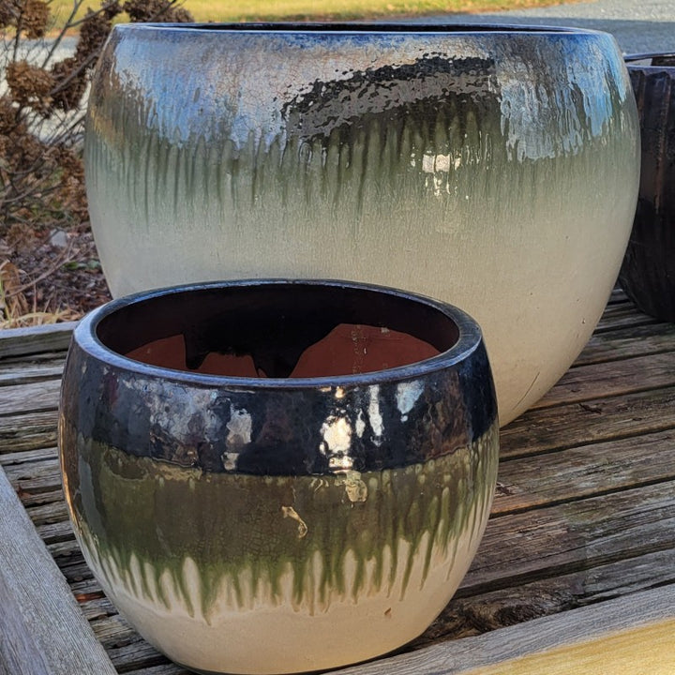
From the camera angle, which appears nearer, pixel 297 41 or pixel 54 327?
pixel 297 41

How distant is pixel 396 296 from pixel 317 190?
159 millimetres

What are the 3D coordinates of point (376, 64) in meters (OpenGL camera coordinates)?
(0.04, 0.27, -1.07)

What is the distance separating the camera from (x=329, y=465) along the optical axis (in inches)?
29.7

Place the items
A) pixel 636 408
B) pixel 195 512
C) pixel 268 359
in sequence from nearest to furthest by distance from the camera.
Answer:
pixel 195 512 → pixel 268 359 → pixel 636 408

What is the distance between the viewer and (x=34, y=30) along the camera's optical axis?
7.68 feet

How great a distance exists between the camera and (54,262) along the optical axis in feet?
9.76

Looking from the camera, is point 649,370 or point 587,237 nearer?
point 587,237

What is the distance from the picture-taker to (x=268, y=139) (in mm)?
1079

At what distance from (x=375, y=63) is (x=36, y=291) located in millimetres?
1974

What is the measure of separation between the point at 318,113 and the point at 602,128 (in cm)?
33

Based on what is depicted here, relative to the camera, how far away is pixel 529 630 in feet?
3.06

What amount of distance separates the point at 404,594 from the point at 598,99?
628 millimetres

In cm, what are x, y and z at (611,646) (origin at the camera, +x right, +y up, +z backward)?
(24, -27, -93)

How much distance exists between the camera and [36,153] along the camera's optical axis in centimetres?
265

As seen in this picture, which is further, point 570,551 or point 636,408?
point 636,408

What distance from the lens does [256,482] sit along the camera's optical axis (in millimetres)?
750

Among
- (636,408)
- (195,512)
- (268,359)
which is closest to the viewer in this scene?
(195,512)

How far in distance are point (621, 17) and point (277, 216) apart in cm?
716

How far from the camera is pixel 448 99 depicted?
3.57ft

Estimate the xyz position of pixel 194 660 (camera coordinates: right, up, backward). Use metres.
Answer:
(-0.12, -0.26, -0.87)

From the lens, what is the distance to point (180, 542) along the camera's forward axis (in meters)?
0.77

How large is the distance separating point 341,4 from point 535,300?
7934mm
